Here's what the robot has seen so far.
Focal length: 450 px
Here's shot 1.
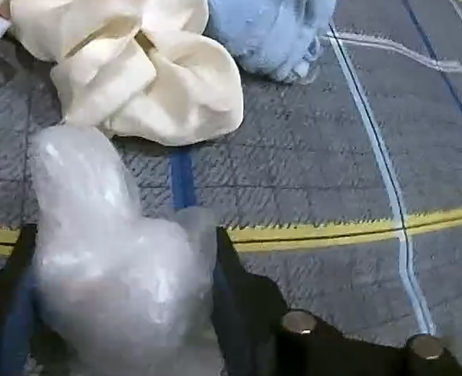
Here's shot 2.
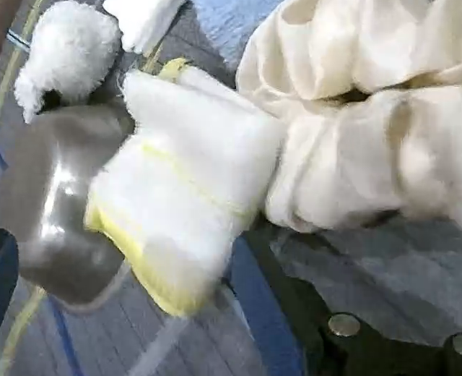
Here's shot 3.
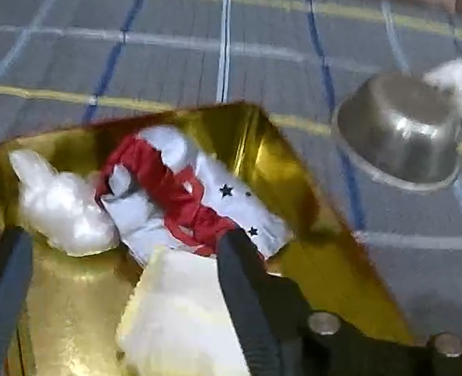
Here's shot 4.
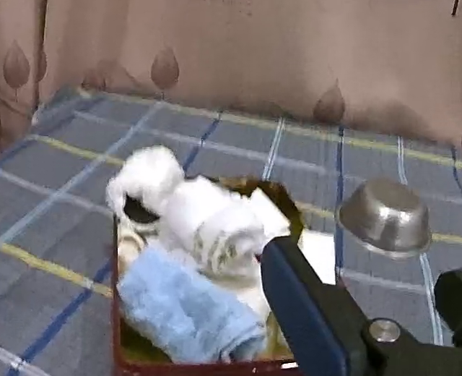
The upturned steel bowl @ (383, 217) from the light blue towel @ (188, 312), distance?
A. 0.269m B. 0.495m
A. 0.269m
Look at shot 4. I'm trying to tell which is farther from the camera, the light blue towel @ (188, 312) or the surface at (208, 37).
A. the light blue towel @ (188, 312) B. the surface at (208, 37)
B. the surface at (208, 37)
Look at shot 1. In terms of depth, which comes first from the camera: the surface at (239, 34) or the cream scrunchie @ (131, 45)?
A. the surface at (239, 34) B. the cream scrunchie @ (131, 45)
B. the cream scrunchie @ (131, 45)
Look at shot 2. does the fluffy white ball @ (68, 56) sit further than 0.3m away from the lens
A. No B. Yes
A. No
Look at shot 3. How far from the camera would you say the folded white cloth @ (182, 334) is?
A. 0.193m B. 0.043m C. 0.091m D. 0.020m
A. 0.193m
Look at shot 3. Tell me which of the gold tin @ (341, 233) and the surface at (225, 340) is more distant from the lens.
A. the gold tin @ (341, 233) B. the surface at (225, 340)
A. the gold tin @ (341, 233)
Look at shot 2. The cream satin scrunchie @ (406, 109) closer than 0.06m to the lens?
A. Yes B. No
B. No
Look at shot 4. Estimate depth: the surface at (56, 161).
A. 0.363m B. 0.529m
B. 0.529m
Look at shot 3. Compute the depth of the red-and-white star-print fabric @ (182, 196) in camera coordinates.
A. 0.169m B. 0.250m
B. 0.250m
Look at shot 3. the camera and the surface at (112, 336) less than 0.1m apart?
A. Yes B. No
B. No
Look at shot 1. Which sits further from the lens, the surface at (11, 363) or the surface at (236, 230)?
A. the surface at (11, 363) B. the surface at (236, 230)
B. the surface at (236, 230)
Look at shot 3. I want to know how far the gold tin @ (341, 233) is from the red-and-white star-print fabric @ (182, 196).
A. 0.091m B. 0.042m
A. 0.091m
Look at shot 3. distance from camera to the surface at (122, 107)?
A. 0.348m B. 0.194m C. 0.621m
A. 0.348m
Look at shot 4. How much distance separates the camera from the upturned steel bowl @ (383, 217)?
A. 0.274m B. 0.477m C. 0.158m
B. 0.477m
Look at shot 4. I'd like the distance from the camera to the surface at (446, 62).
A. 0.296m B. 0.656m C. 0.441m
B. 0.656m
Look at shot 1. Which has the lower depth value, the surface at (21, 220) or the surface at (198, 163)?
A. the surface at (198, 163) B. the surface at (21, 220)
B. the surface at (21, 220)
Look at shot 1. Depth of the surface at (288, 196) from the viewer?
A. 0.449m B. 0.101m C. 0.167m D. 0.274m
C. 0.167m
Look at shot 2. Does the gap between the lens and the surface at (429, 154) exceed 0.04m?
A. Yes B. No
A. Yes
